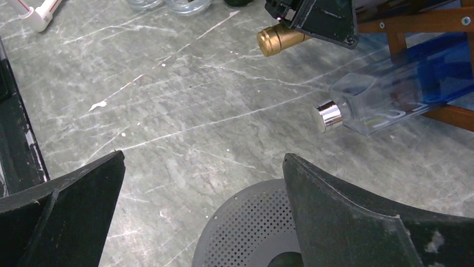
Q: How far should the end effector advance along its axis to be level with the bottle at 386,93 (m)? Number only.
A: 0.128
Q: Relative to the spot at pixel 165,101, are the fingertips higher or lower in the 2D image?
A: Lower
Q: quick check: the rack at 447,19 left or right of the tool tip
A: right
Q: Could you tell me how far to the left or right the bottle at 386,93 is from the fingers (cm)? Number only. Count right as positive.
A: +18.8
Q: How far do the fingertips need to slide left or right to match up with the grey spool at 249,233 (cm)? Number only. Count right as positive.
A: +4.4
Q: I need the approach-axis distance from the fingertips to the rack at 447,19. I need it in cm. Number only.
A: 15.8
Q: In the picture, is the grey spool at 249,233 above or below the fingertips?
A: Below
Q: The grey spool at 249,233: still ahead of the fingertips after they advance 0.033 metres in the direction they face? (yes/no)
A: No
